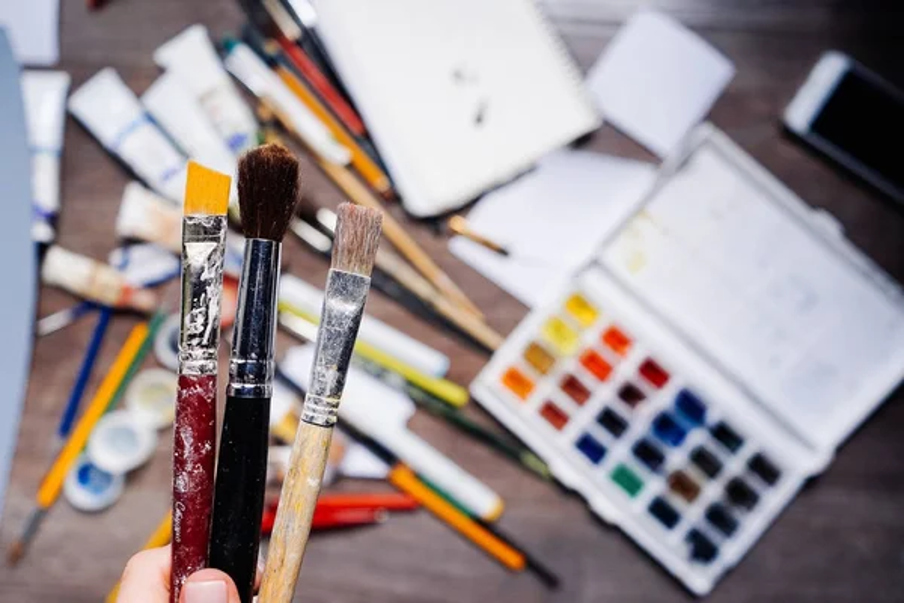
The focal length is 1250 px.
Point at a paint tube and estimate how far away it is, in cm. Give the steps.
Position in the image: (45, 143)
Edges: (45, 71), (45, 241)
Apparent span = 241 − 71 = 170 px
Physical span ≈ 9.5 cm
Depth = focal length × physical span ÷ apparent span = 1250 × 9.5 ÷ 170 = 69.9 cm
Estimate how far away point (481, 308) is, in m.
0.711
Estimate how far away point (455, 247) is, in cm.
70.9
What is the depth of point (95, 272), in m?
0.688
